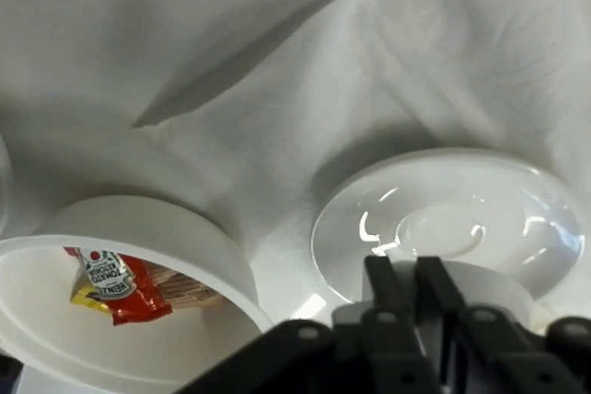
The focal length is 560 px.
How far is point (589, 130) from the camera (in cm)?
21.4
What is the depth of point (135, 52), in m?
0.208
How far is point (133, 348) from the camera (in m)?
0.331
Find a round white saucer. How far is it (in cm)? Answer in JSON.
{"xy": [462, 204], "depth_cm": 24.0}
